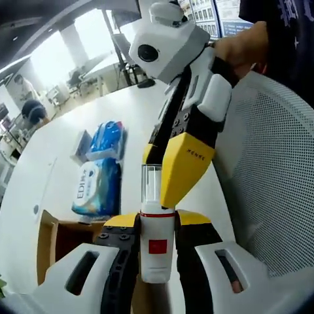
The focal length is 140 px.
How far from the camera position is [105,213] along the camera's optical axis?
256 mm

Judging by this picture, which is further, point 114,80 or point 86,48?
point 86,48

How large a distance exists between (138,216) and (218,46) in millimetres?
182

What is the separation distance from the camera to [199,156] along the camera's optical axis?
0.268ft

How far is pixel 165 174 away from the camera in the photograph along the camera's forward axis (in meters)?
0.088

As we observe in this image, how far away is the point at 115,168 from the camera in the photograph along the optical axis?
1.113ft

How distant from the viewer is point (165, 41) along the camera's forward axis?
0.091 meters

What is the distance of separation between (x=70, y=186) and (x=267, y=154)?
49.3 centimetres

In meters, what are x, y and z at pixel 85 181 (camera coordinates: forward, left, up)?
(0.278, 0.160, -0.056)

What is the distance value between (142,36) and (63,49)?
5485mm

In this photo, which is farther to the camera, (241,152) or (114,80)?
(114,80)

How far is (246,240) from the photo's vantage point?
18.5cm

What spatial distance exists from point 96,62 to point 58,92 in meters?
1.648

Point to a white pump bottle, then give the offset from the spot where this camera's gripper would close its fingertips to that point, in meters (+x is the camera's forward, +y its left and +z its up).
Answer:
(156, 242), offset (-0.025, -0.006, -0.026)

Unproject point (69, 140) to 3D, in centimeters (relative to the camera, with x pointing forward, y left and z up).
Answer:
(53.5, 39.4, 6.9)

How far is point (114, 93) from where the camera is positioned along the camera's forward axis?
724 mm

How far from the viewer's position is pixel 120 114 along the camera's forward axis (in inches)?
21.48

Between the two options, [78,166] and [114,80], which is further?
[114,80]
